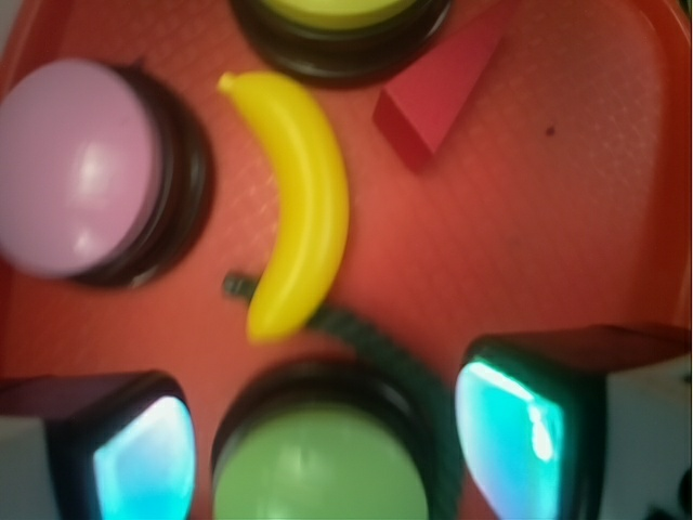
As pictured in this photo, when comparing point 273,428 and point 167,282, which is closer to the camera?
point 273,428

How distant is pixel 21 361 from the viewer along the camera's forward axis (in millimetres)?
149

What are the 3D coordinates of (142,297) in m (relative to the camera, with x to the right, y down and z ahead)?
(-0.077, 0.013, 0.145)

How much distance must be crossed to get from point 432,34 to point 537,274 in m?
0.101

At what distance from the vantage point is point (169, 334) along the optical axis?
0.145 metres

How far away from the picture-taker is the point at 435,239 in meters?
0.140

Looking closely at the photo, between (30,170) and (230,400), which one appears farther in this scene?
(230,400)

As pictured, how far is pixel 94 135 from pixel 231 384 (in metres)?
0.103

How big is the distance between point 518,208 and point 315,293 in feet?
0.287

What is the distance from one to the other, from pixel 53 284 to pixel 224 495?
113 millimetres

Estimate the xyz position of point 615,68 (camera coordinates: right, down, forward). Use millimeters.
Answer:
(119, -82, 135)

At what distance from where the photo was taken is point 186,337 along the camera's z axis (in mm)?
145

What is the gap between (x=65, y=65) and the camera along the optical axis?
112 mm

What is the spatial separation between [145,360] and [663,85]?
250mm

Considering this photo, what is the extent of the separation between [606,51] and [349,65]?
11.0cm

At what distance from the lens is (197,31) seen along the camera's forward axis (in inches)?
5.44

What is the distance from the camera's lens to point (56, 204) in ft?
0.366

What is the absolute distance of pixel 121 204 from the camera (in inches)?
4.45

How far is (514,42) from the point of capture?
13.5 centimetres

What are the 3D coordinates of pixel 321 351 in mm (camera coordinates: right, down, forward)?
(-3, 34, 142)
